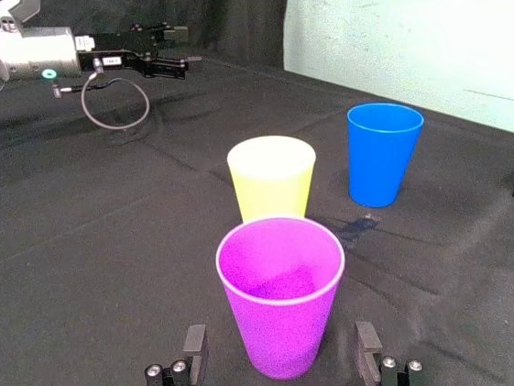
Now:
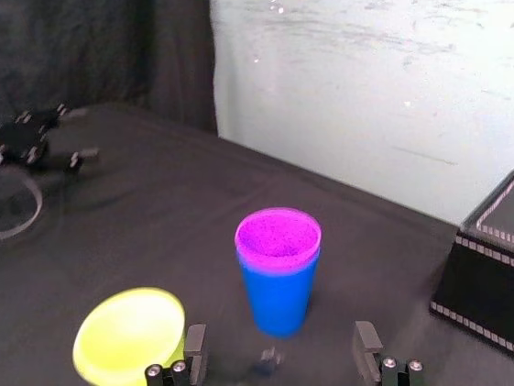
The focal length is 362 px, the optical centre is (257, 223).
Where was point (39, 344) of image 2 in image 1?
[164, 203]
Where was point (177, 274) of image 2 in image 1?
hidden
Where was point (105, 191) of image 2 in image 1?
[195, 108]
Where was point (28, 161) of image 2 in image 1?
[146, 60]
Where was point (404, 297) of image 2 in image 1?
[487, 186]
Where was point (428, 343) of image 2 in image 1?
[512, 216]
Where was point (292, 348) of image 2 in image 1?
[386, 214]
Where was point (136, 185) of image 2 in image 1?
[222, 105]
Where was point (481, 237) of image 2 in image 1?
out of view
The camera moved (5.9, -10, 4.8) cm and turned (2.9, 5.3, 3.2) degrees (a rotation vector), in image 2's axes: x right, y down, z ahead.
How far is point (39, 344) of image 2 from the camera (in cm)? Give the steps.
Match in image 1: (164, 203)
Lens distortion: small
With the camera's turn undone = (164, 203) rotated by (-2.9, -5.3, -3.2) degrees = (127, 227)
Parallax in y = 227 - 344 = -117 px
Pixels from centre = 227 - 223 = 4 px
Depth = (focal length * move down - pixels from centre * move ahead) / parallax = (362 * (-10) - 4 * 4.8) / (-117) = (-3620 - 19.2) / (-117) = -3639.2 / (-117) = 31.1 cm
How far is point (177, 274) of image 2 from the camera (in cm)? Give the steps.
Match in image 1: hidden, so can't triangulate
Depth ~ 37.4 cm
